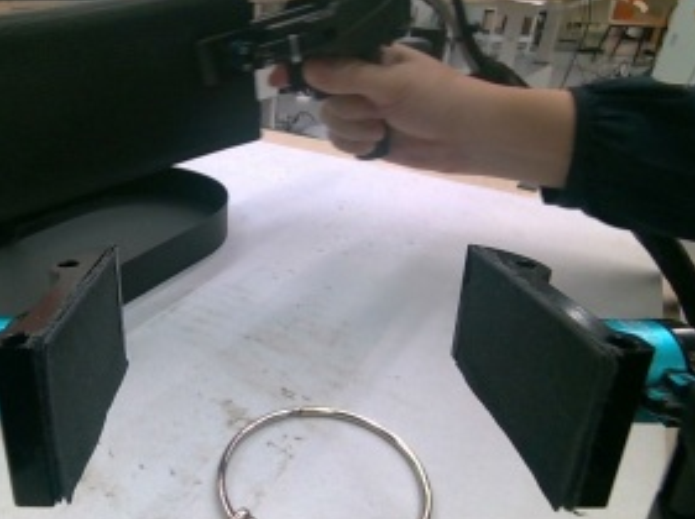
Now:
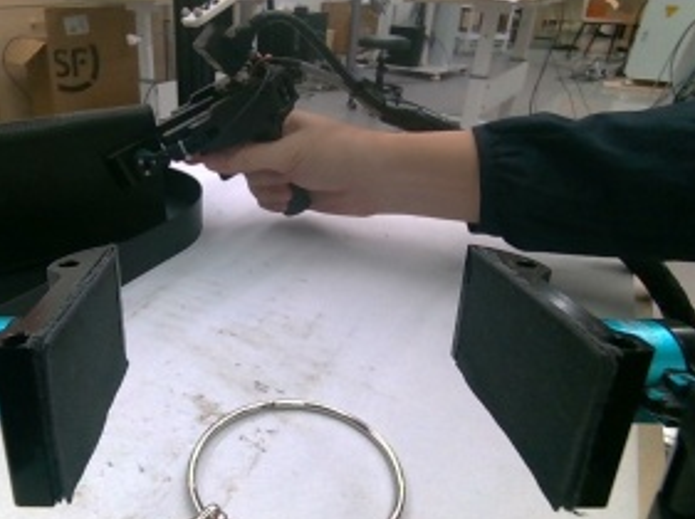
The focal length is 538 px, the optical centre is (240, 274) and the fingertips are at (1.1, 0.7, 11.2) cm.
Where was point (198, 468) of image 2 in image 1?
[227, 472]
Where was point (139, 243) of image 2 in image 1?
[162, 247]
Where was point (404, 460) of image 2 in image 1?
[430, 470]
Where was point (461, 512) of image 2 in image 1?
out of view
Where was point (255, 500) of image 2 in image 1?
[284, 505]
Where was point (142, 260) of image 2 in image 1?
[166, 265]
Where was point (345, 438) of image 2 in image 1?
[371, 446]
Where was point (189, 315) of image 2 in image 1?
[216, 320]
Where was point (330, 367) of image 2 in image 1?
[355, 374]
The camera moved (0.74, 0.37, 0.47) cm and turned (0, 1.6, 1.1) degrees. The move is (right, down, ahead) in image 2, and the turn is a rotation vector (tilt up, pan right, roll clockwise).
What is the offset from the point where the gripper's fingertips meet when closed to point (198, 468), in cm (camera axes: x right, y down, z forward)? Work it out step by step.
Same point in image 1: (227, 472)
Lens distortion: small
With the camera's turn undone = (227, 472) rotated by (0, -1.6, -1.1) degrees = (216, 473)
Shift in x = 216 - 198 = 18 px
Pixels from centre = 216 - 240 = -24 px
Depth = (focal length × move right - pixels from centre × move ahead) / shift = (538 × 0.74 - (-24) × 0.47) / 18 = (398.12 - (-11.28)) / 18 = 409.4 / 18 = 22.7 cm
Right of the camera = (x - centre x) × depth / focal length = (198 - 240) × 22.7 / 538 = -1.8 cm
Down from the camera = (y - centre y) × depth / focal length = (468 - 274) × 22.7 / 538 = 8.2 cm
Offset = (right, down, depth) - fingertips = (-1.8, 8.2, 22.7) - (1.1, 0.7, 11.2) = (-2.9, 7.5, 11.5) cm
Would closing now pinch that exact spot? no
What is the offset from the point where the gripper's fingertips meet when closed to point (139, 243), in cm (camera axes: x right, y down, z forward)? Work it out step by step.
Same point in image 1: (162, 247)
Lens distortion: small
With the camera's turn undone = (162, 247) rotated by (0, -1.6, -1.1) degrees = (146, 249)
Shift in x = 146 - 139 = 7 px, too small to triangulate
Estimated depth ≈ 35.2 cm
Right of the camera = (x - centre x) × depth / focal length = (139 - 240) × 35.2 / 538 = -6.6 cm
Down from the camera = (y - centre y) × depth / focal length = (243 - 274) × 35.2 / 538 = -2.0 cm
Offset = (right, down, depth) - fingertips = (-6.6, -2.0, 35.2) - (1.1, 0.7, 11.2) = (-7.7, -2.7, 24.0) cm
Would closing now pinch that exact spot? no
